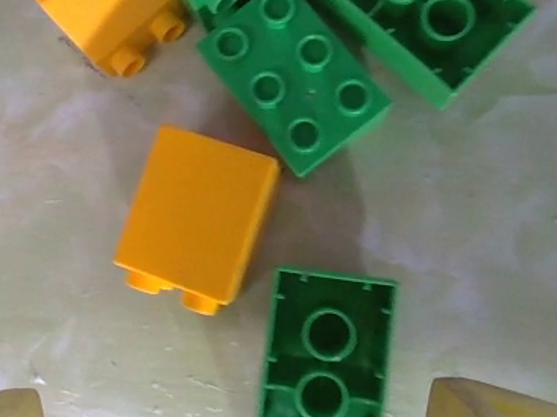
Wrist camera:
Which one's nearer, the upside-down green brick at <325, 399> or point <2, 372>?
the upside-down green brick at <325, 399>
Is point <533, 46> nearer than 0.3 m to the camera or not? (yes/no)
yes
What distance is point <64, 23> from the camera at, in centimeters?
15.8 cm
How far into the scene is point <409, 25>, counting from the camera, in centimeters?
16.1 cm
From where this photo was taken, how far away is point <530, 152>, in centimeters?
17.5 cm
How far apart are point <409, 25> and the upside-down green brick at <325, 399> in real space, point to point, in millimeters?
102 mm
